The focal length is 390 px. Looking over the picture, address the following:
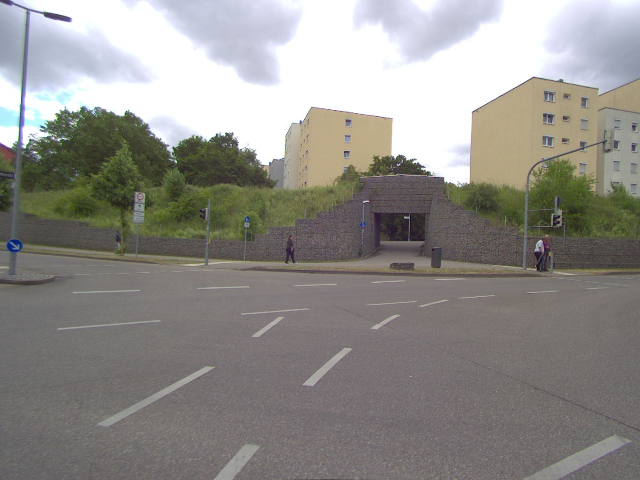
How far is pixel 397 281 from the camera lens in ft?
42.9

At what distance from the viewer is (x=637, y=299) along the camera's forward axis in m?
10.2

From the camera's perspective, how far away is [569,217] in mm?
26860

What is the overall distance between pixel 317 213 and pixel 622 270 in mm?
17732

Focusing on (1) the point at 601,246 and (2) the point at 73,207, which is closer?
(1) the point at 601,246

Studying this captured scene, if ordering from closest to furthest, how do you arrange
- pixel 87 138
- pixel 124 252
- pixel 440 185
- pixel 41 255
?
pixel 41 255, pixel 124 252, pixel 440 185, pixel 87 138

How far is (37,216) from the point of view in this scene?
37612 mm

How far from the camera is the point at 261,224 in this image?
3068 centimetres

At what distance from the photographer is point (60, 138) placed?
183 feet

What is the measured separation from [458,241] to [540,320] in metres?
19.2

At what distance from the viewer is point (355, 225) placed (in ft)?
95.5

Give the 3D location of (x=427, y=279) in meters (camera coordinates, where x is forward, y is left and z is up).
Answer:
(13.74, -3.77, -1.35)

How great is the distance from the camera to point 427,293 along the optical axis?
10.7 meters

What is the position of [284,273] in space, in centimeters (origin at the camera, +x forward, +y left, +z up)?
(1530, 136, -124)

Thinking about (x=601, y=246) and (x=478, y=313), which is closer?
(x=478, y=313)

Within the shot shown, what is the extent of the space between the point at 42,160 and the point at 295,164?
4138cm

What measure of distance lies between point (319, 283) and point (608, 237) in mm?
21736

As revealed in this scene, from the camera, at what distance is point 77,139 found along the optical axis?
181 feet

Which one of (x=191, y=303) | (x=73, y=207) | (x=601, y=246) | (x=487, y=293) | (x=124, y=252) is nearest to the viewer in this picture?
(x=191, y=303)

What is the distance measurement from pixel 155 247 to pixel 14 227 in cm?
1884

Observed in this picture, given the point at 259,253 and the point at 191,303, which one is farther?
the point at 259,253

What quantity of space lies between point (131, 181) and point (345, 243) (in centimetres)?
1426

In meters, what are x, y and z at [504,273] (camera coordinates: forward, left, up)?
(16.68, -7.90, -1.38)
